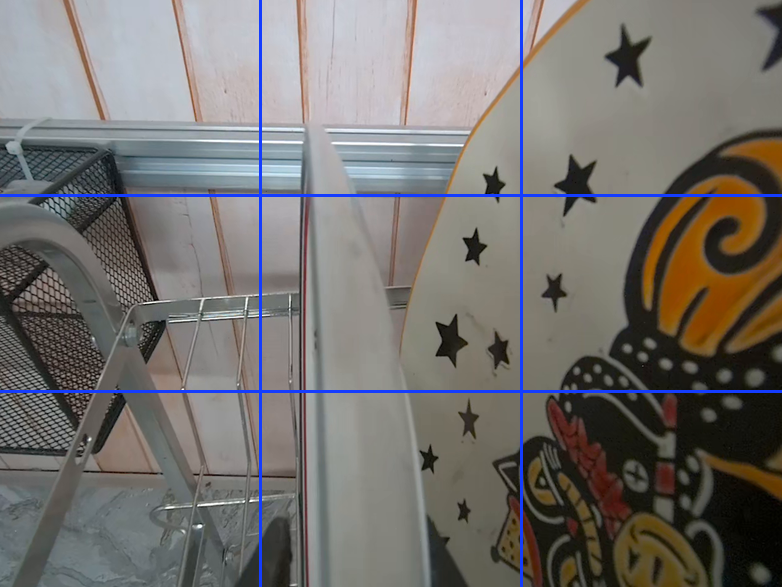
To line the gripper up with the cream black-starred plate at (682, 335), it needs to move 2.9 in to the right.
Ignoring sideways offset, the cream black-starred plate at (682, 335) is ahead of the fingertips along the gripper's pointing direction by 0.5 in.
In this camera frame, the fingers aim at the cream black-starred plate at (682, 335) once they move up.
